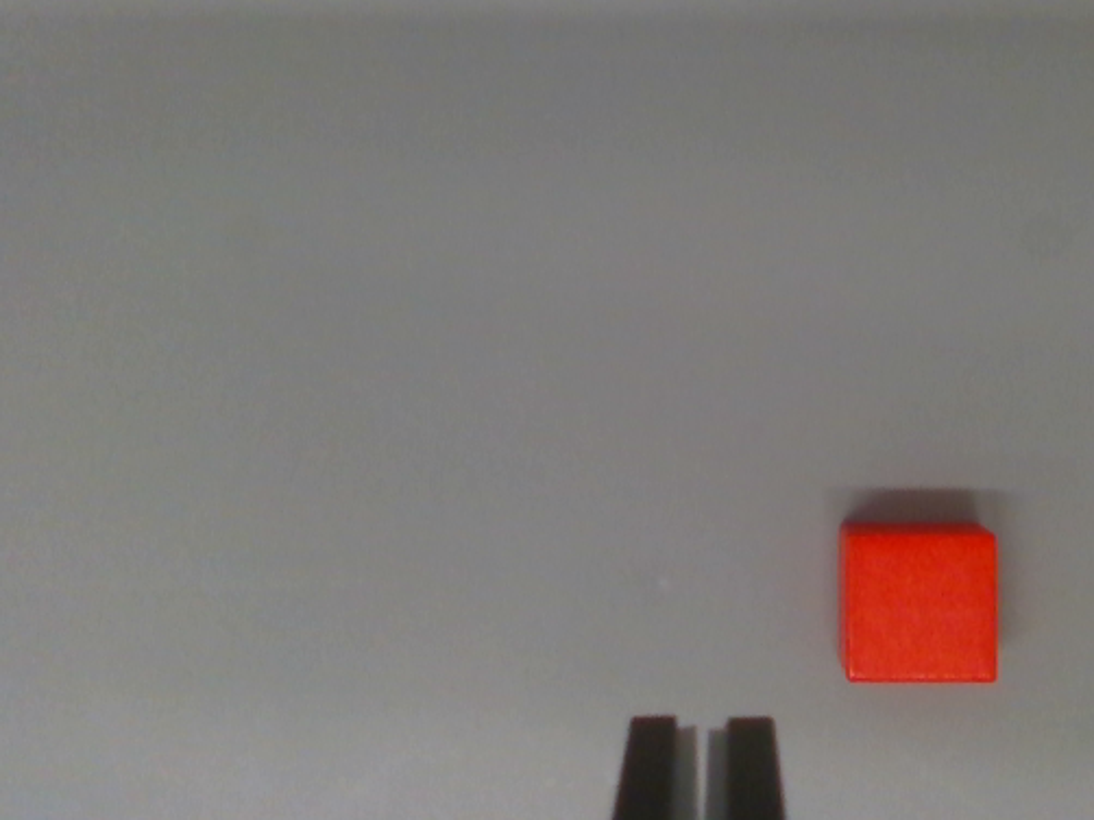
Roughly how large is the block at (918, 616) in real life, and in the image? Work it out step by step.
Real size ≈ 4.5 cm
Endpoints: (918, 524), (918, 681)
Size in pixels = 681 - 524 = 157 px
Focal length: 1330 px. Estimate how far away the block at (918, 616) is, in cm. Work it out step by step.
Distance from the camera = focal length · real size / size in pixels = 1330 · 4.5 / 157 = 38.1 cm
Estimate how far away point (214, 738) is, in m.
0.410
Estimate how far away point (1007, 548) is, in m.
0.414
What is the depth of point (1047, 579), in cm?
41.5
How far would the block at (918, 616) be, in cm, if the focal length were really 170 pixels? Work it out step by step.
Distance from the camera = focal length · real size / size in pixels = 170 · 4.5 / 157 = 4.9 cm
